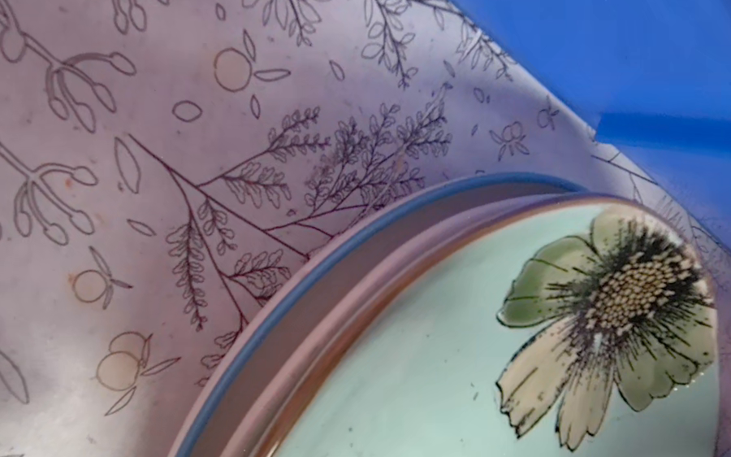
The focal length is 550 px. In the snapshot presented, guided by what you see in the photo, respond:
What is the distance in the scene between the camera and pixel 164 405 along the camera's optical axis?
132 millimetres

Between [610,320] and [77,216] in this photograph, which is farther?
[610,320]

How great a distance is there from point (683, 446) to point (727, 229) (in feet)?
0.283

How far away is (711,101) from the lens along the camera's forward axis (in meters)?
0.137

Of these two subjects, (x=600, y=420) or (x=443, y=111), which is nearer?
(x=443, y=111)

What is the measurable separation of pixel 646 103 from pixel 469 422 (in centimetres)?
9.6

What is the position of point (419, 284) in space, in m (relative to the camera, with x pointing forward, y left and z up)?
(0.120, -0.011, -0.011)

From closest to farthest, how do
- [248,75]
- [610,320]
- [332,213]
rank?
1. [248,75]
2. [332,213]
3. [610,320]

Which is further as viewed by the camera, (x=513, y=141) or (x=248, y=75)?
(x=513, y=141)

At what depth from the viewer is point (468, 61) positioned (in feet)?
0.530

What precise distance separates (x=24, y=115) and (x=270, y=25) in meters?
0.055

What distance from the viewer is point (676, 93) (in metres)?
0.140

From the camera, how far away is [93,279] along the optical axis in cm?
11.6

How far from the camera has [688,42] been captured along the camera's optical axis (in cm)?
11.7

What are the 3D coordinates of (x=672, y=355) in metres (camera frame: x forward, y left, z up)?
(0.193, -0.104, -0.040)

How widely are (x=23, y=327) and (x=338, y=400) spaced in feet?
0.221

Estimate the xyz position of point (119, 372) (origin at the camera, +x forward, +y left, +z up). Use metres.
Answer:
(0.124, 0.057, -0.031)

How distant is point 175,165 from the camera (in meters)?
0.121

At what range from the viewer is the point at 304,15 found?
0.131 metres

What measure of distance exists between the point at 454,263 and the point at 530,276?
1.30 inches

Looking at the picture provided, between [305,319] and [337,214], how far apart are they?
0.039 meters

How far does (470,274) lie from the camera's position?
0.131 metres

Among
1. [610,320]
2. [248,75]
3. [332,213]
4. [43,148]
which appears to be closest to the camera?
[43,148]
